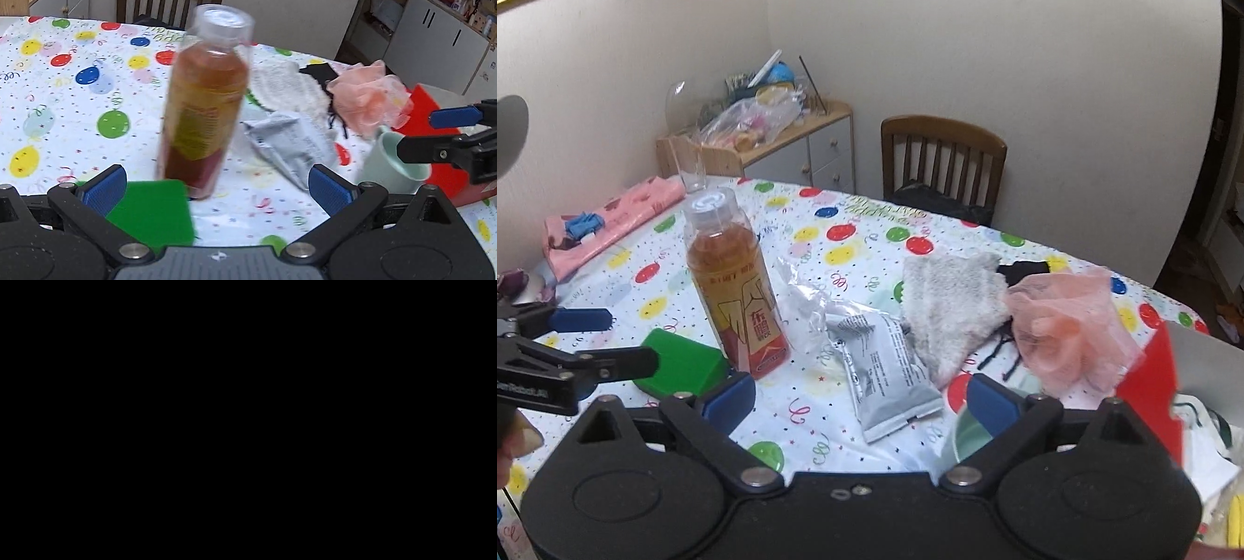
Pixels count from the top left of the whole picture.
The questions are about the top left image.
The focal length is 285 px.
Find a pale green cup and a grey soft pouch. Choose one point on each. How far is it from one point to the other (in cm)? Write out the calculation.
Pale green cup: at (392, 165), depth ≈ 27.8 cm
Grey soft pouch: at (289, 146), depth ≈ 33.2 cm
Gap across the image ≈ 11.7 cm
Depth gap = 33.2 − 27.8 = 5.4 cm
Distance = √(gap across the image² + depth gap²) = √(11.7² + 5.4²) = 12.9 cm
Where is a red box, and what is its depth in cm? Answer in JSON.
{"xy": [422, 113], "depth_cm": 40.3}
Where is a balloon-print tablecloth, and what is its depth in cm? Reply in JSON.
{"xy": [43, 88], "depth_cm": 36.3}
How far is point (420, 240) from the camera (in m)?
0.049
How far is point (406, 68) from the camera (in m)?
2.172
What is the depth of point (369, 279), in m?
0.042
